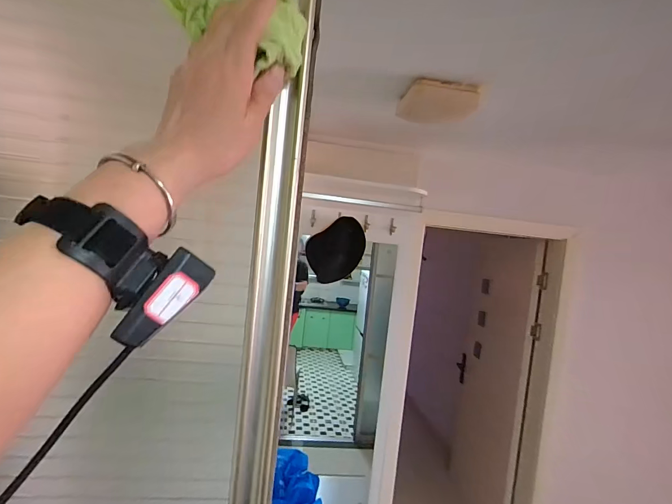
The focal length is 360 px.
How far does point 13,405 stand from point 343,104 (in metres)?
1.392

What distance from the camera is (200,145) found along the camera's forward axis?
24.7 cm

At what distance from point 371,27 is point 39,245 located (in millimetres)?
1358

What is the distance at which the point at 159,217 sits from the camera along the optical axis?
0.229 m

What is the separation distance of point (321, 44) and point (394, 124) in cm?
42.1

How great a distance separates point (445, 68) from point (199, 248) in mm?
1081

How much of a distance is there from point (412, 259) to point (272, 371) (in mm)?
1499

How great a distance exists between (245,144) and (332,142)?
1.268m

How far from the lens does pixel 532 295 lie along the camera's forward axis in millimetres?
2098

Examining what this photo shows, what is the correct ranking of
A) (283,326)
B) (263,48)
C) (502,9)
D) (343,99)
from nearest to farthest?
(263,48) < (283,326) < (502,9) < (343,99)

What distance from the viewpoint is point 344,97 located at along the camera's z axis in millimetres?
1377

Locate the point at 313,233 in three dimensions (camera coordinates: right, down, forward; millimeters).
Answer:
(-106, -86, 1667)

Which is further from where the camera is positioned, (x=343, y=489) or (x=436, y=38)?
(x=343, y=489)

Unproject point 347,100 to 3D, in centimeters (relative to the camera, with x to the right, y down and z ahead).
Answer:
(4.5, -58.2, 137.5)

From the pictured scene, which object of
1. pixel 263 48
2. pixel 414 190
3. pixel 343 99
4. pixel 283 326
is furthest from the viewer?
pixel 414 190

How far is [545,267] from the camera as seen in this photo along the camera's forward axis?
2054mm

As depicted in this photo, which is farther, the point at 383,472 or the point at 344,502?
the point at 344,502

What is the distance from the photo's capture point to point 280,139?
1.002 ft

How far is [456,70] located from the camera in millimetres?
1099

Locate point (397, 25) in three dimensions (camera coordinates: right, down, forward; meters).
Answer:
(0.205, -0.762, 1.202)

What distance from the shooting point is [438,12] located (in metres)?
1.119

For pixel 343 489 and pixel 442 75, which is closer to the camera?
pixel 442 75

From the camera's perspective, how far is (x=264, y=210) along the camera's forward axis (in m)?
0.309
